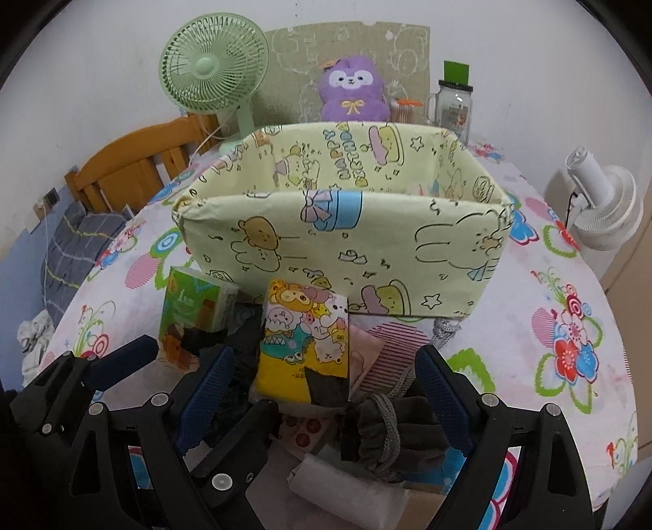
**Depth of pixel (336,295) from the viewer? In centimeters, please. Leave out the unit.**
15.7

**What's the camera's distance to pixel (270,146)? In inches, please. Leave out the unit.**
9.1

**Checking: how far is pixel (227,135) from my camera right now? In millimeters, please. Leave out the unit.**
593

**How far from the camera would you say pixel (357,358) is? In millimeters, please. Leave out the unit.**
153

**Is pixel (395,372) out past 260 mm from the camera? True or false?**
false

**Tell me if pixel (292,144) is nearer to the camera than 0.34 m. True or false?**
true

